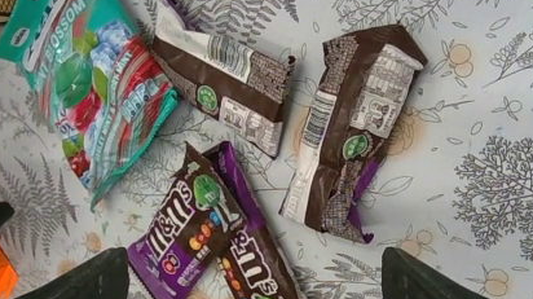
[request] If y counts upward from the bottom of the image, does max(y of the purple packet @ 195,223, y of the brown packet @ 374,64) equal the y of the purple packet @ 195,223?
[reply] no
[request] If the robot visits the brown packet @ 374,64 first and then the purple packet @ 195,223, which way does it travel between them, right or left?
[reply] left
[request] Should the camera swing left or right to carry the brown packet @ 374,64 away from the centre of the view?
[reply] left
